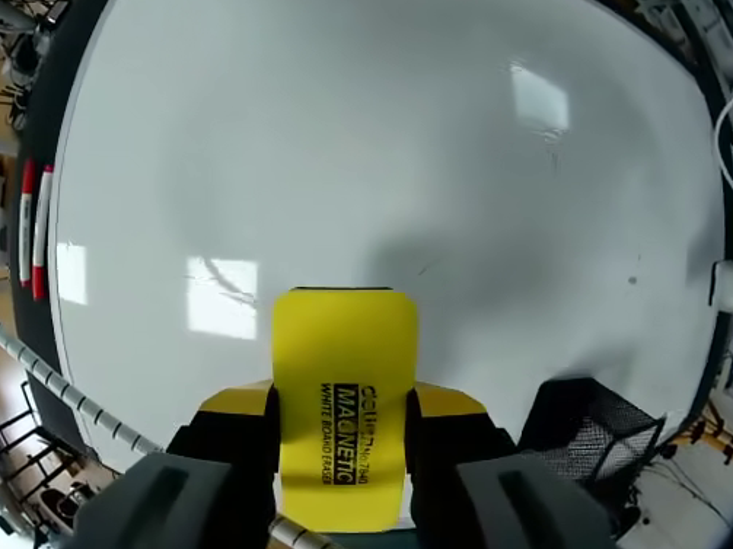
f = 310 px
true distance the spot at (475,18) to the spot at (318,374) - 27.8 cm.
distance the spot at (149,159) to the eraser at (344,348) - 20.8 cm.
which farther the spot at (214,85) vs the spot at (318,374) - The spot at (214,85).
distance camera to the eraser at (344,348) - 9.5 cm.
distance from the spot at (340,249) to the spot at (350,275) - 1.8 cm.
the spot at (356,439) depth (from camera) - 9.2 cm.
distance from the spot at (356,439) to the spot at (214,85) - 23.7 cm.
